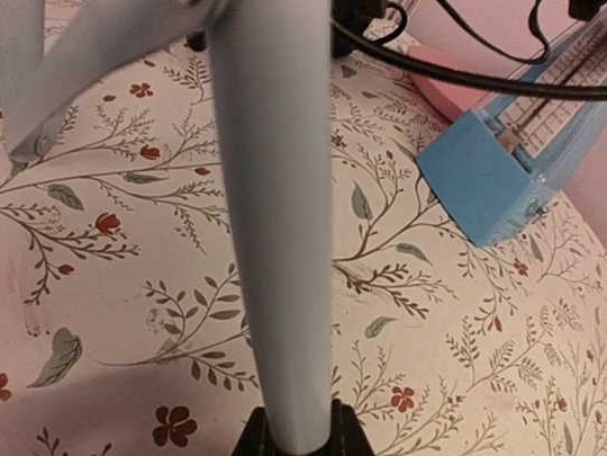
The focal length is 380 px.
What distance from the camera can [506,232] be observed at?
27.8 cm

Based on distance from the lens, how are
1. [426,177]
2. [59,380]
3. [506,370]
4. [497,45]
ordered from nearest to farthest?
[59,380] < [506,370] < [426,177] < [497,45]

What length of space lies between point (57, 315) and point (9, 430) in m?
0.049

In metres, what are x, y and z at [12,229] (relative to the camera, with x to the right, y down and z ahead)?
(-0.129, 0.000, 0.137)

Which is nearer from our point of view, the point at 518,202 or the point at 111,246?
the point at 111,246

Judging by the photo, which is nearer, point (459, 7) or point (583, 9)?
point (583, 9)

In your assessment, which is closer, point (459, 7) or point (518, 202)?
point (518, 202)

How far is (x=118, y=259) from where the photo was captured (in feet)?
0.500

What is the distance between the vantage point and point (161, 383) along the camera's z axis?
5.10 inches

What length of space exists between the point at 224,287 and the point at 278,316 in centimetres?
12.0

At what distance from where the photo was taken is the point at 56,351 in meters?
0.118

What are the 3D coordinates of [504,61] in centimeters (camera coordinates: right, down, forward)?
(32.1, -26.5, 51.6)

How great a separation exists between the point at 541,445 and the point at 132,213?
266 mm

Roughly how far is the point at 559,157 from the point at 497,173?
4.9 centimetres

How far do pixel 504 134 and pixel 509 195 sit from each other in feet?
0.148

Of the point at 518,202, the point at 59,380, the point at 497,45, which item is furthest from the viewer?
the point at 497,45

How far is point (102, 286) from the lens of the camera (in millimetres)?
142

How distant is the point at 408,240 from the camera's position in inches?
9.42

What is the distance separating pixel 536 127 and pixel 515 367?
164 millimetres

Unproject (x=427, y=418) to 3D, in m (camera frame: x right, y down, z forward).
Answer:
(0.060, 0.092, 0.164)

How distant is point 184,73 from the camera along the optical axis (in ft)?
0.836

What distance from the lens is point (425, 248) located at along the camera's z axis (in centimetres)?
24.2

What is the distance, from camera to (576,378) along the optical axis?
0.746 feet
